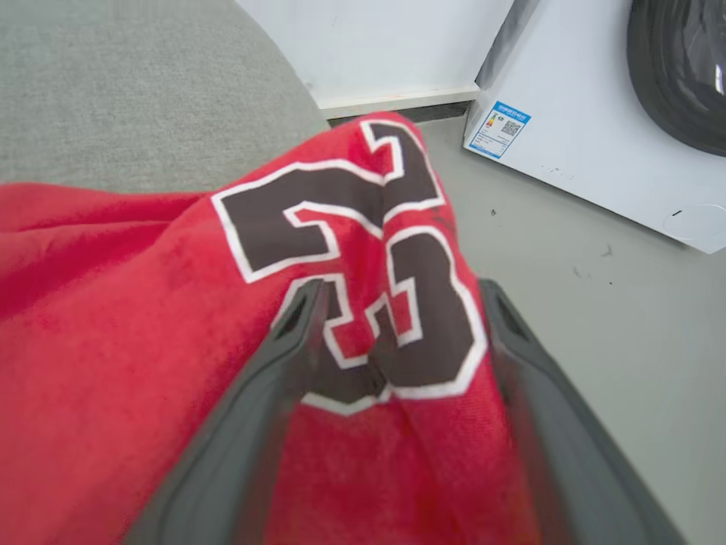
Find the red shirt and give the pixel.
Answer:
[63, 303]

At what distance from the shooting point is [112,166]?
151 millimetres

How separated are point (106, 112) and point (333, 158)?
114mm

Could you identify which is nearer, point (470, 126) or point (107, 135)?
point (107, 135)

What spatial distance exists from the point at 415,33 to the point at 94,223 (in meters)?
0.631

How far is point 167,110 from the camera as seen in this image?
17.6cm

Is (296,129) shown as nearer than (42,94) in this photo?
No

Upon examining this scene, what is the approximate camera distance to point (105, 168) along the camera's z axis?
0.489 feet

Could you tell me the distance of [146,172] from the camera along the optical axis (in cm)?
15.4

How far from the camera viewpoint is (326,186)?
0.393 feet

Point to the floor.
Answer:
(668, 378)

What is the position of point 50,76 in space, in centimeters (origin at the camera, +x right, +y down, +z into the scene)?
(-13.8, -8.6, 16.6)

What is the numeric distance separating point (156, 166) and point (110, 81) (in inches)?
2.27

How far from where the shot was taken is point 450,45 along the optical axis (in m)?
0.644

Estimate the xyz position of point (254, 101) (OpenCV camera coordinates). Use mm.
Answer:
(-58, -92, 202)

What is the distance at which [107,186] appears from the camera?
14.6cm

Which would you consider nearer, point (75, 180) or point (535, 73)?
point (75, 180)

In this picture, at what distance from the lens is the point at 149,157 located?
159 mm

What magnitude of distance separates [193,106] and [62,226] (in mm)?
98
